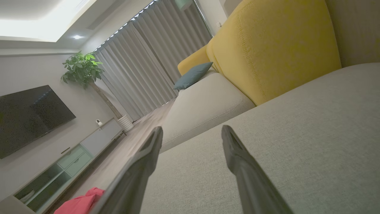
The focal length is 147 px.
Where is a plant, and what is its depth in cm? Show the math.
Location: (83, 68)
Edges: (64, 81), (96, 60)
Apparent span = sqrt((96 - 64)^2 + (81 - 60)^2) = 38 px
Actual span: about 77.9 cm
Depth = focal length * actual span / apparent span = 147 * 77.9 / 38 = 301.4 cm
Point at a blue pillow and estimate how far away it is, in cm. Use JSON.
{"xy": [192, 75], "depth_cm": 173.4}
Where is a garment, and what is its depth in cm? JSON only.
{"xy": [80, 203], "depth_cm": 40.0}
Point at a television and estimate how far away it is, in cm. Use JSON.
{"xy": [29, 115], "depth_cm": 201.2}
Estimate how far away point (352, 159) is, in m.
0.187
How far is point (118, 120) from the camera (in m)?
3.393
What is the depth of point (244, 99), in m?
0.669
